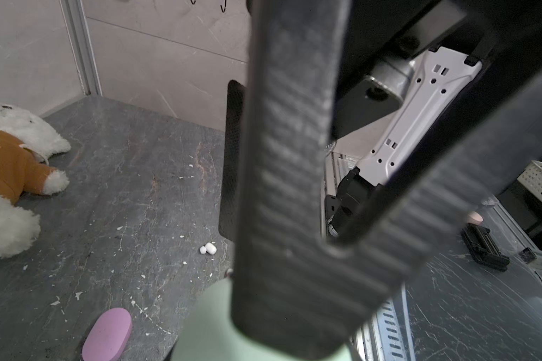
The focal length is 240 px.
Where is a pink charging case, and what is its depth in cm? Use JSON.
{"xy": [109, 334], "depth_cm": 28.3}
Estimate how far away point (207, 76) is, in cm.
68.2
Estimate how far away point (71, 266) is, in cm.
35.1
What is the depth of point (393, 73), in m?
0.09
